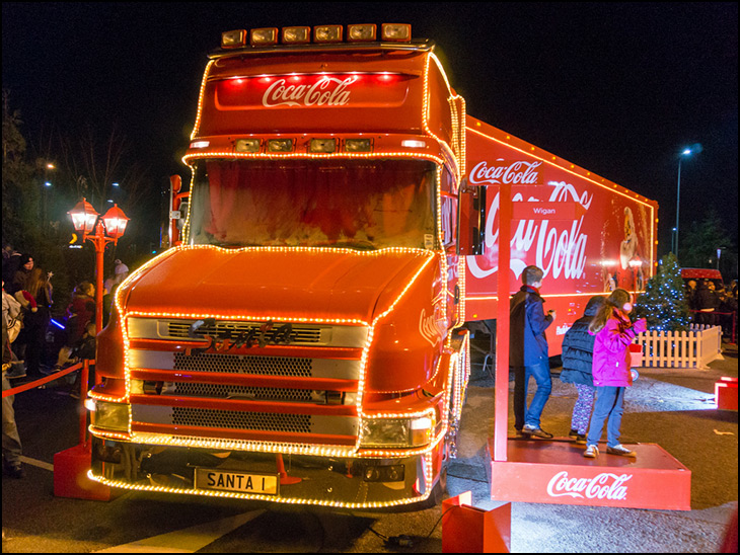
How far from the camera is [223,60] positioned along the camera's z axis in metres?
6.06

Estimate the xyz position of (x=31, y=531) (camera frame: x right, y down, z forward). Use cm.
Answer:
(-258, 194, 482)

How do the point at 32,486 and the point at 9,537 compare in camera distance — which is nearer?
the point at 9,537

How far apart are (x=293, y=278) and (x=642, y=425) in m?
6.07

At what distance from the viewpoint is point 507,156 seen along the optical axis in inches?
388

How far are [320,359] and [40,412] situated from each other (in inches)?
253

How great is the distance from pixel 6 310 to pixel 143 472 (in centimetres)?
407

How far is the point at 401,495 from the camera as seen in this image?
13.7 ft

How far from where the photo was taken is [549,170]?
11.2 m

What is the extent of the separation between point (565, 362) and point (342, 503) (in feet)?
12.5

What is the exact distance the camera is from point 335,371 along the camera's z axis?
166 inches

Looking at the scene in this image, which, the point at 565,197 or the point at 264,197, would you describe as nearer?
the point at 264,197

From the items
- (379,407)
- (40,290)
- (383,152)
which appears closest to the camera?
(379,407)

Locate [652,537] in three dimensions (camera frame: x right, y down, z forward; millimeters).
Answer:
(2188, 2015, 4891)

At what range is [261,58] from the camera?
5.96m

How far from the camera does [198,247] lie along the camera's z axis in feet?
17.6

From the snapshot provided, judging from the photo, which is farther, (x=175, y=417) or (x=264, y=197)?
(x=264, y=197)

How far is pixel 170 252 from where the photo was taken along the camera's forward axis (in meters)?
5.37

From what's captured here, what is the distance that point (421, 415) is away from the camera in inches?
165

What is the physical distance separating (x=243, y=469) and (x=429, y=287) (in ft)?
6.16

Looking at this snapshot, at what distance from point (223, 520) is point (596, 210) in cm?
1081

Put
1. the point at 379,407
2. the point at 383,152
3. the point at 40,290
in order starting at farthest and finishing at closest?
the point at 40,290 → the point at 383,152 → the point at 379,407

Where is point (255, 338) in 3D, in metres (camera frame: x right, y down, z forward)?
(-0.77, 0.41, 4.27)
